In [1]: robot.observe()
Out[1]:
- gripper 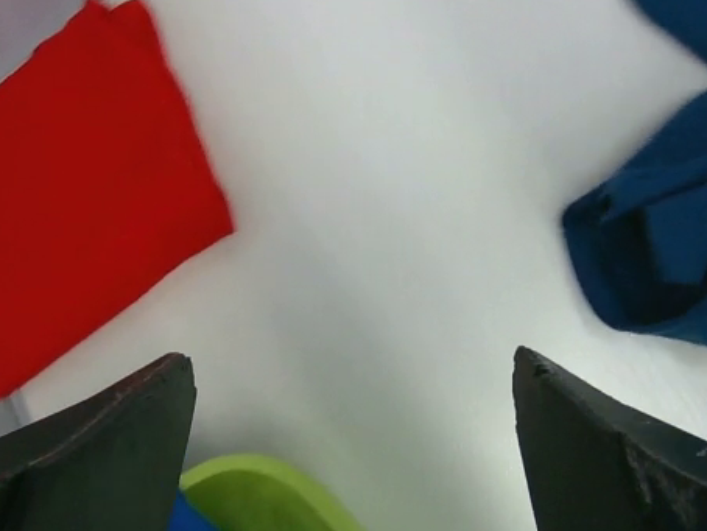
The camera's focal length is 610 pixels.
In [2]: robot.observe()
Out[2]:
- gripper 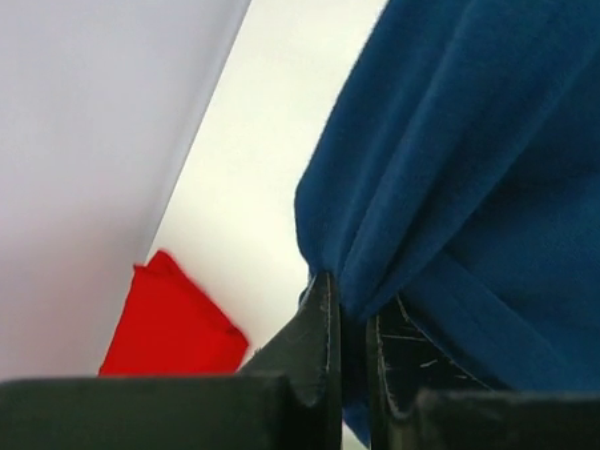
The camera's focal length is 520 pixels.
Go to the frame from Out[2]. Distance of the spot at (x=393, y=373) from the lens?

about 3.1 inches

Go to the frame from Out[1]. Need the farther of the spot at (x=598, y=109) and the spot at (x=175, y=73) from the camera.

the spot at (x=175, y=73)

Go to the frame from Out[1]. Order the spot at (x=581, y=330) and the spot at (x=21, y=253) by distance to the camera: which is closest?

the spot at (x=581, y=330)

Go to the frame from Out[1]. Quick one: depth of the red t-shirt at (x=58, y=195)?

about 17.3 inches

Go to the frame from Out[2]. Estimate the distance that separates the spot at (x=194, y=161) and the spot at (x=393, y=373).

about 27.1 inches

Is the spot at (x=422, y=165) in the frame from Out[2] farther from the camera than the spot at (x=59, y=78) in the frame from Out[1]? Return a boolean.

false

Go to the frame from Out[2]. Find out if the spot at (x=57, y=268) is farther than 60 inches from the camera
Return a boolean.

false

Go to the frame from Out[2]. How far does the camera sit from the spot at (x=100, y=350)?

about 32.0 inches

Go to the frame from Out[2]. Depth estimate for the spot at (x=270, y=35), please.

about 26.8 inches

